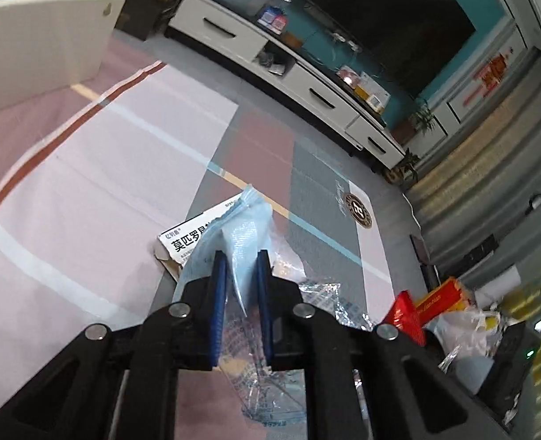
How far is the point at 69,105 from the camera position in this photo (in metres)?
0.219

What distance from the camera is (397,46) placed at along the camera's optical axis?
1617mm

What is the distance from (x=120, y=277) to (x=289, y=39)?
70.24 inches

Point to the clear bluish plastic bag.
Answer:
(245, 234)

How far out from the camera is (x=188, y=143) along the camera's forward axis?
0.316 metres

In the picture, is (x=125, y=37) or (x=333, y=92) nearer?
(x=125, y=37)

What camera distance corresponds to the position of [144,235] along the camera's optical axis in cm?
21.6

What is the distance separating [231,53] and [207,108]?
1415mm

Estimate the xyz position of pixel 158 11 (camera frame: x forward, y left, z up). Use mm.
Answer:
(1078, 596, 1148)

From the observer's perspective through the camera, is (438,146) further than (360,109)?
Yes

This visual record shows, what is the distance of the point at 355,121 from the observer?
1.869m

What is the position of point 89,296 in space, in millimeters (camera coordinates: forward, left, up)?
(158, 127, -59)

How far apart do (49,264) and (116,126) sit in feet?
0.575

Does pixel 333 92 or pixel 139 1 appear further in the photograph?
pixel 333 92

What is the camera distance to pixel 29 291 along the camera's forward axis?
0.414 feet

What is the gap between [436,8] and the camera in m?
1.316

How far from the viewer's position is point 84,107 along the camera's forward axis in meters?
0.233

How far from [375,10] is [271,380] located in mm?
2173
